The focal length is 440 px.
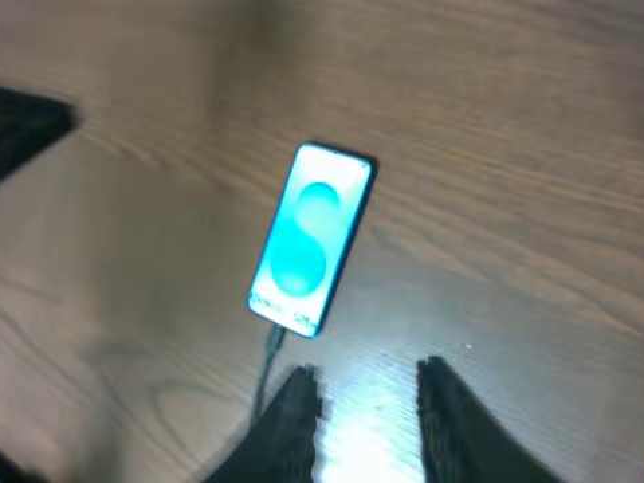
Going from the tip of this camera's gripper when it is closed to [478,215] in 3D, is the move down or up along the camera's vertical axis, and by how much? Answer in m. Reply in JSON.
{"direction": "up", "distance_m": 0.054}

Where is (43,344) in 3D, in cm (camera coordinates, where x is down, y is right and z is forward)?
(11.8, -31.8, 52.1)

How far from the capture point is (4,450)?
538 millimetres

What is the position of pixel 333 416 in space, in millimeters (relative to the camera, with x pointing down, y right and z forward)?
(146, 10, 364)

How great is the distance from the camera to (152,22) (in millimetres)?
480

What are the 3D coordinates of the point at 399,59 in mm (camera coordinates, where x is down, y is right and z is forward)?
(-152, 65, 359)

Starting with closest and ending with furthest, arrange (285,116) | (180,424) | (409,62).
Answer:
(409,62) < (285,116) < (180,424)

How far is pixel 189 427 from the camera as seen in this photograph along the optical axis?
0.426 m

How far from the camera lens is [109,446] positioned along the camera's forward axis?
1.538ft

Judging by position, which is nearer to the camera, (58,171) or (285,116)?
(285,116)

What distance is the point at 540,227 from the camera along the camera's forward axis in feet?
1.001

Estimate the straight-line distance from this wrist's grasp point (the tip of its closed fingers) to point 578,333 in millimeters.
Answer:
262

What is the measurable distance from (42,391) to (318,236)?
0.389 m

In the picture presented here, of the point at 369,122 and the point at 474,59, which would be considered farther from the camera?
the point at 369,122

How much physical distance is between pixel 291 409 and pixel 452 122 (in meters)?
0.308

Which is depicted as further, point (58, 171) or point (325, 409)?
point (58, 171)

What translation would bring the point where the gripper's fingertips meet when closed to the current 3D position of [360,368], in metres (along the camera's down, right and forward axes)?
(0.070, 0.025, 0.262)

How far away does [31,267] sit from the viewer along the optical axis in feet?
1.766

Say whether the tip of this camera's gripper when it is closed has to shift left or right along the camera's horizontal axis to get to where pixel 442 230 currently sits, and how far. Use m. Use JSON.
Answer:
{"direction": "right", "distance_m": 0.087}

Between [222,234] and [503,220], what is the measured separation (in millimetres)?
254

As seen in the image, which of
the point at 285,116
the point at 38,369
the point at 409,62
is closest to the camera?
the point at 409,62

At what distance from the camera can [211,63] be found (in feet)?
1.452

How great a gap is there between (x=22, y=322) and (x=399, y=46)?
20.64 inches

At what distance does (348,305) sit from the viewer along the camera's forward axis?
36.4 cm

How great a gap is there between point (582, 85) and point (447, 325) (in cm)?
20.2

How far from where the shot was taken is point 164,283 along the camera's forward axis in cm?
45.0

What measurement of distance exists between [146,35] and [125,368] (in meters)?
0.355
